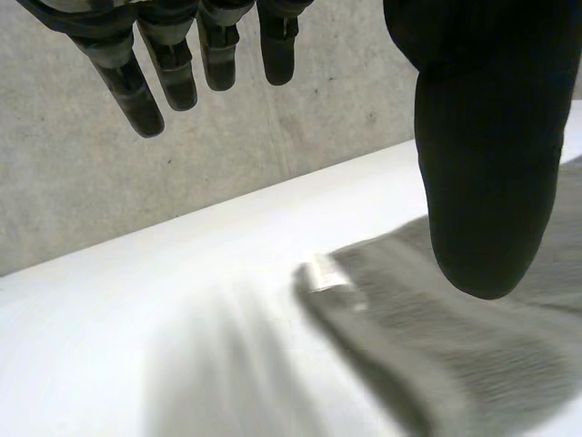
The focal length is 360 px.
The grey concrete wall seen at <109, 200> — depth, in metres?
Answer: That's 0.622 meters.
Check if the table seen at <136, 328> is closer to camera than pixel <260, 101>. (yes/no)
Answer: yes
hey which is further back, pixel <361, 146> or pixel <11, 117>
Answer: Pixel <361, 146> lies farther out.
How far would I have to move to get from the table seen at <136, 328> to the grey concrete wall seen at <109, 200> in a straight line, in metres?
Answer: 0.289 meters or so.
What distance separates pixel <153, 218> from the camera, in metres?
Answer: Estimated at 0.654 meters.
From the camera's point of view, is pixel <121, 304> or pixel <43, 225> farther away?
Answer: Pixel <43, 225> sits farther back.
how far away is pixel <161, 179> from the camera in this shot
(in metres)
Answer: Looks like 0.644 meters.
